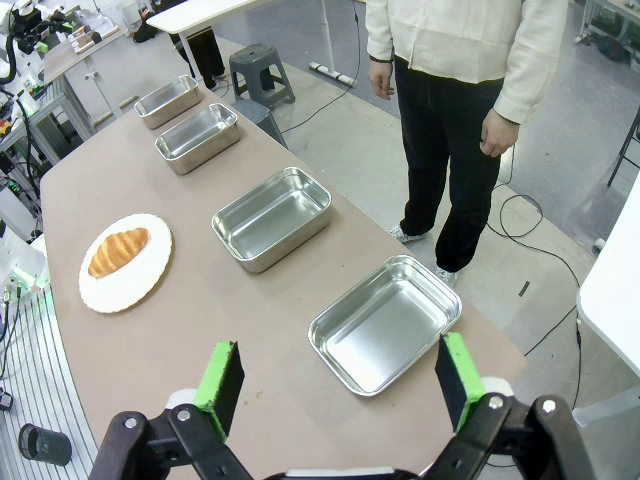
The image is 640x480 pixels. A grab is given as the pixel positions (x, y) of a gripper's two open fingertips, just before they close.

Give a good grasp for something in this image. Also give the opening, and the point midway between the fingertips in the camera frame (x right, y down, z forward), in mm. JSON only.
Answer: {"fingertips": [[421, 335], [441, 355]], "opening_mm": 39, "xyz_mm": [148, 130, 456]}

